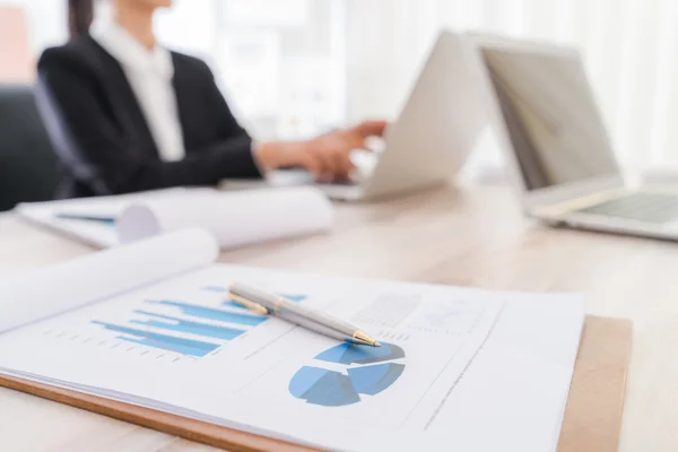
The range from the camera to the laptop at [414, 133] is 121 cm.
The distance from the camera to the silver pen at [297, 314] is 70 cm.
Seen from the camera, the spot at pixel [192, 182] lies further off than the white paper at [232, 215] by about 42 cm.
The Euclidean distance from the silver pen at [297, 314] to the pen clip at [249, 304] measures 5 cm.
